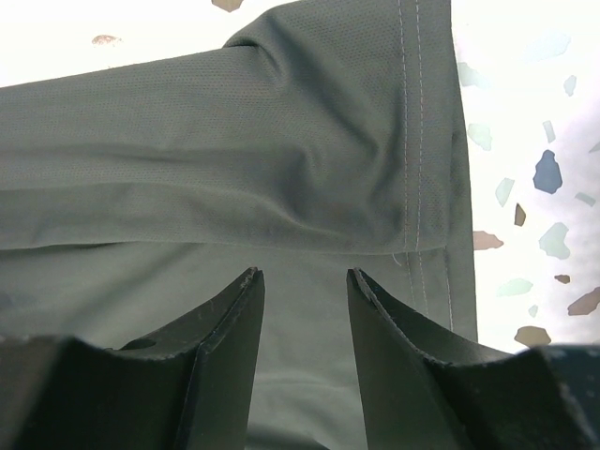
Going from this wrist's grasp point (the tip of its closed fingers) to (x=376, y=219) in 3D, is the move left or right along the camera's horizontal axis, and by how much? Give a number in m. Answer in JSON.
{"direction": "right", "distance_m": 0.037}

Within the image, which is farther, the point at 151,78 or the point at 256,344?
the point at 151,78

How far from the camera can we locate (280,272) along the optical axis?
21.0 centimetres

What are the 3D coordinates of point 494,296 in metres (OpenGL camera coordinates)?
(0.104, -0.037, -0.204)

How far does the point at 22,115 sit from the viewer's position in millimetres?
183

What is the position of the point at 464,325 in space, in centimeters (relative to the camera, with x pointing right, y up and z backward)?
(9.2, -5.5, -21.4)

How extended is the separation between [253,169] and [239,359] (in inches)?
4.26

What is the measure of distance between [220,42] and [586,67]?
15.6 centimetres

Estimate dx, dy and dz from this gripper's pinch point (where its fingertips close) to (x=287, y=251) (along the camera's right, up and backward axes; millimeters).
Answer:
(-10, 6, -54)

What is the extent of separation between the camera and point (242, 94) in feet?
0.558

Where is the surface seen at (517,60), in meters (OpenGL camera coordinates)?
(0.089, 0.072, -0.154)

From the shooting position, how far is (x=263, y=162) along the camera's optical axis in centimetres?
18.3

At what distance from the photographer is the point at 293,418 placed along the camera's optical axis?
26.1 cm

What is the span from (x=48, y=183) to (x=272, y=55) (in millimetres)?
140

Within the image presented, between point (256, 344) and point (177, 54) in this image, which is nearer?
point (256, 344)

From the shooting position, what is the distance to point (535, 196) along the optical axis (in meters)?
0.178

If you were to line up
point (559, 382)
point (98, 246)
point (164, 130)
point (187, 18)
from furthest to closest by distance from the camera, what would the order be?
point (98, 246)
point (164, 130)
point (187, 18)
point (559, 382)

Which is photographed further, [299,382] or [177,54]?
[299,382]

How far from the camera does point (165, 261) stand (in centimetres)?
21.2

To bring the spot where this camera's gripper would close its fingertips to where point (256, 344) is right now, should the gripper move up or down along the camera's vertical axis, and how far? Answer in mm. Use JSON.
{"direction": "down", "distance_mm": 22}

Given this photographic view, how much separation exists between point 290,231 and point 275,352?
88 millimetres

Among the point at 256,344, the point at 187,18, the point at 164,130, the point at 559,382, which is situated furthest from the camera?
the point at 164,130

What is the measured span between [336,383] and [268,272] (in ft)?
0.307

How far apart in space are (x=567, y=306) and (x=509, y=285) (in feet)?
0.119

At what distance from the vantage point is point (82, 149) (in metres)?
0.188

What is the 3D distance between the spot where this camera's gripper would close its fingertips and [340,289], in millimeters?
67

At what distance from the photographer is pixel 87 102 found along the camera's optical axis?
7.00 inches
